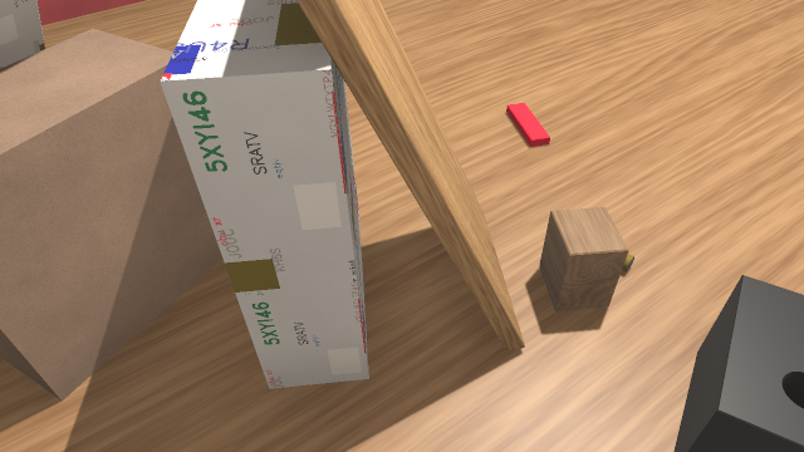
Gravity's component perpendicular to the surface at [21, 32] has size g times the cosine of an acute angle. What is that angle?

around 63°

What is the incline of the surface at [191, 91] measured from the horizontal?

around 90°

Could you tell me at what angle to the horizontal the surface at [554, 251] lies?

around 90°

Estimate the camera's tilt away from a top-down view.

around 47°

